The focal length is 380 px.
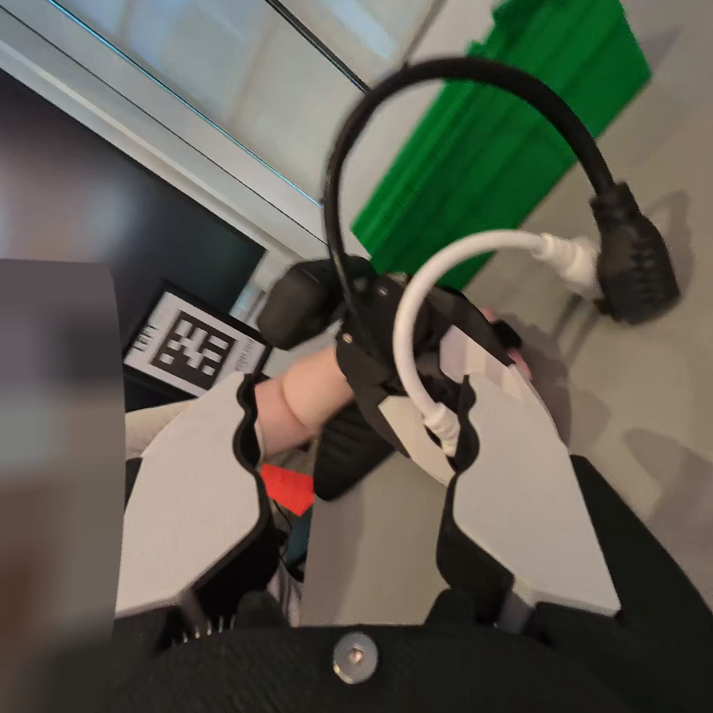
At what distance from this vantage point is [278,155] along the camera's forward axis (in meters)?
2.676

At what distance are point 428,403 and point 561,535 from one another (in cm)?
12.2

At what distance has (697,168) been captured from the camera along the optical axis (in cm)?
23.5

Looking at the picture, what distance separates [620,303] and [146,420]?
550mm

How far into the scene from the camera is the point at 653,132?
0.933 feet

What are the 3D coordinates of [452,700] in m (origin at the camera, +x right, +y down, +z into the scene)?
(0.012, 0.042, 0.042)

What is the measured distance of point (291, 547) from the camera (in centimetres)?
69.3

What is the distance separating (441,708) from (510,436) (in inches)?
2.45

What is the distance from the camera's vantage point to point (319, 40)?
237.1 centimetres

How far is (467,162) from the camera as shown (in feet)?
1.105

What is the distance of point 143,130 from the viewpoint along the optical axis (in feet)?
7.727

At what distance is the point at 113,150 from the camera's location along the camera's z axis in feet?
4.142

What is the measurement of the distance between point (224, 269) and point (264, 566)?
1.501m

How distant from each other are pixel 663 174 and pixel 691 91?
0.230 feet

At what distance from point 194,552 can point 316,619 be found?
0.318 m

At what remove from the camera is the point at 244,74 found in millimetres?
2461

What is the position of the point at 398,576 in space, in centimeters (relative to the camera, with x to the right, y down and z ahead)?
(3.0, 16.0, 26.1)

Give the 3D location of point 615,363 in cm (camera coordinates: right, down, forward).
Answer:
(14.3, 0.5, 21.0)
